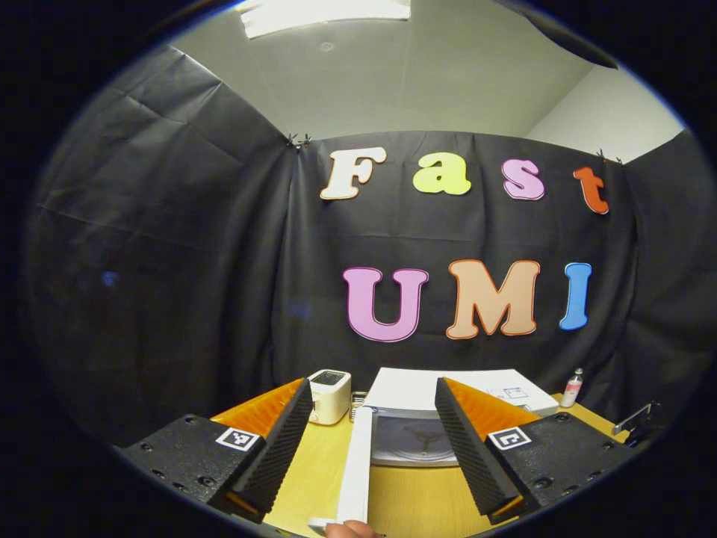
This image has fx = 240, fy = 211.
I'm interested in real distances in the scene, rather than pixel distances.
1. Work out how far the spot at pixel (421,382) is from the spot at pixel (522,427).
50.1 centimeters
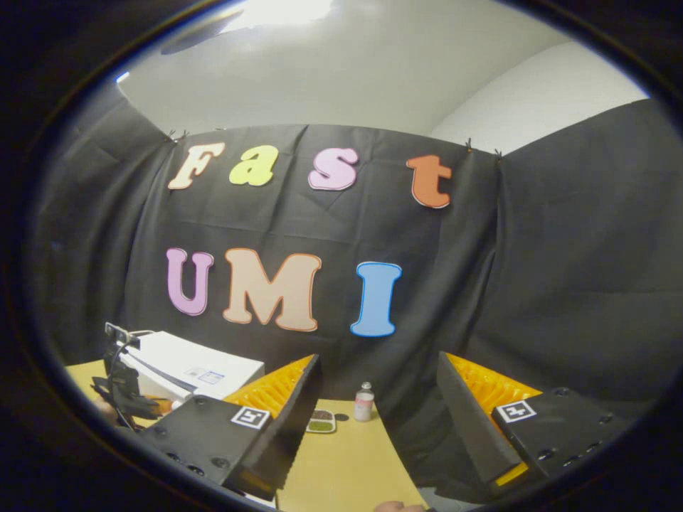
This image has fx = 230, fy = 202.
2. Work out how far the spot at pixel (390,99) is from the spot at pixel (436,297).
199.3 centimeters
